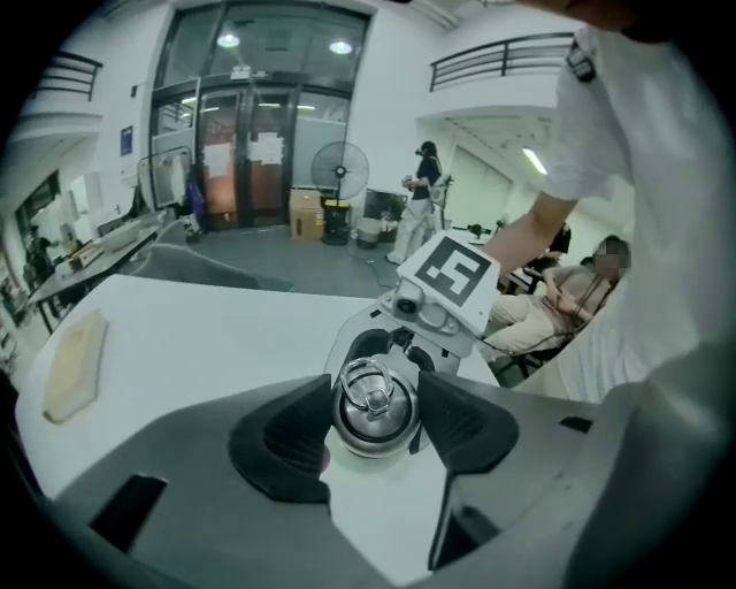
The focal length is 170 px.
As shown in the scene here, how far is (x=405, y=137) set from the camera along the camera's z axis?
2324mm

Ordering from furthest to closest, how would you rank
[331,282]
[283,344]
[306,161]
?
[306,161] > [331,282] > [283,344]

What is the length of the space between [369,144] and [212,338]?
3.233 m

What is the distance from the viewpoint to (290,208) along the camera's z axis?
7.265 ft

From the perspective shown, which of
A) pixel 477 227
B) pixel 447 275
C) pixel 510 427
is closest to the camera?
pixel 510 427

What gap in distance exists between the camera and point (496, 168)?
303.4 centimetres

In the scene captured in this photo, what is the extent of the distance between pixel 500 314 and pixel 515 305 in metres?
0.088

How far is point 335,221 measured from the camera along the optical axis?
8.696 ft

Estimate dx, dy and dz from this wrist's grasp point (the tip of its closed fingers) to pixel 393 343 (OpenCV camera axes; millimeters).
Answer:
(14, -4, 56)

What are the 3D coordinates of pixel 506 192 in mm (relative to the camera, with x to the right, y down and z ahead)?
(3586, -2676, 3517)

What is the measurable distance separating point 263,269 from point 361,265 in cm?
116.9

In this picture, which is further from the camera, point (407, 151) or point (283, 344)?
point (407, 151)

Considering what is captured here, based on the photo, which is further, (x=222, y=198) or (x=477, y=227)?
(x=477, y=227)

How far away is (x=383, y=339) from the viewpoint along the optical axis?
0.163 m

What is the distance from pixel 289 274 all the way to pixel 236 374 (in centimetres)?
178.9

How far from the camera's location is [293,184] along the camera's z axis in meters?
2.463

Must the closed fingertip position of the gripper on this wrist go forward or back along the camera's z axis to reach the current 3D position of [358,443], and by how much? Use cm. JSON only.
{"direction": "back", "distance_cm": 3.6}

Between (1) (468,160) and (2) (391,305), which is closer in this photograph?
(2) (391,305)

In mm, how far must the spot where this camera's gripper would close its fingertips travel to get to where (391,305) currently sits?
71

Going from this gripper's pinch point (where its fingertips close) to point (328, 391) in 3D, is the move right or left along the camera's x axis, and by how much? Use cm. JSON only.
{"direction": "left", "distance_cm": 3.1}

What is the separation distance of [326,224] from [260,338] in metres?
2.729

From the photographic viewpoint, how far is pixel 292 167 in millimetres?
2294

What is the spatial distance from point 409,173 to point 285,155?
212.4 cm

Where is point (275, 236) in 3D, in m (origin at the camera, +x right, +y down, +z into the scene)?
(-1.480, -0.877, 2.399)

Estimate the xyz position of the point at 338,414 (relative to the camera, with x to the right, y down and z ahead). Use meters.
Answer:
(-0.018, 0.065, 0.081)

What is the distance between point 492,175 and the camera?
315.5 cm

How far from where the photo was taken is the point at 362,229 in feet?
7.537
